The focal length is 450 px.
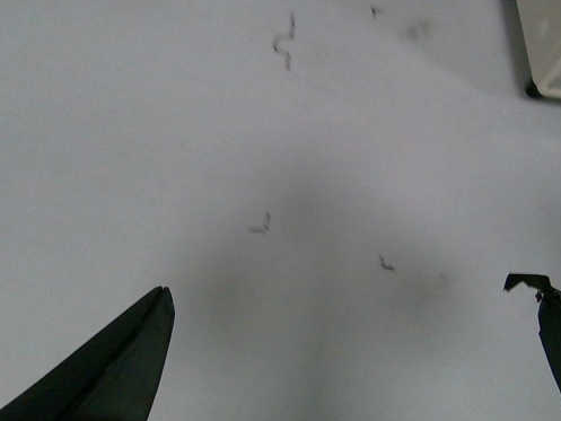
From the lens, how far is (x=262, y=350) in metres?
0.247

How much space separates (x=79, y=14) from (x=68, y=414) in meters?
0.379

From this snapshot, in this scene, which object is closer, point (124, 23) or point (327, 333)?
point (327, 333)

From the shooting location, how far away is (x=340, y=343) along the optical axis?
0.824 feet

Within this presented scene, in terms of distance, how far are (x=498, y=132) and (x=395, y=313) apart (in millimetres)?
173

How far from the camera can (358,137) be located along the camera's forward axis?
0.327 m

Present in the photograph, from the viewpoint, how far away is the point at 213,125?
322 mm

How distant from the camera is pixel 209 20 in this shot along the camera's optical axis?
0.375 metres

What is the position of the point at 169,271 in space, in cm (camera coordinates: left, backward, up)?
(6.4, -26.7, -3.5)

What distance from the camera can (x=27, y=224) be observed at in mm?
277

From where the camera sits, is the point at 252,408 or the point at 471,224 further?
the point at 471,224

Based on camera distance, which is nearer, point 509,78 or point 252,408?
point 252,408

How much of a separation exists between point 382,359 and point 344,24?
0.918ft

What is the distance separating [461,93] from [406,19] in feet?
0.300

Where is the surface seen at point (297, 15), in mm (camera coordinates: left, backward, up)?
(-15, -386, 170)

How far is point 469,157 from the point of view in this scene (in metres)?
0.323

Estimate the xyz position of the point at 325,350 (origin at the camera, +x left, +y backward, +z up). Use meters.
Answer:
(-0.025, -0.249, -0.077)

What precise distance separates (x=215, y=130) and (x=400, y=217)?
0.142 meters

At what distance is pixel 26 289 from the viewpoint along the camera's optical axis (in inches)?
10.16

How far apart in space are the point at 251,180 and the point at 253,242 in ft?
0.150

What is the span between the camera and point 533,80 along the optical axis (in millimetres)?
338
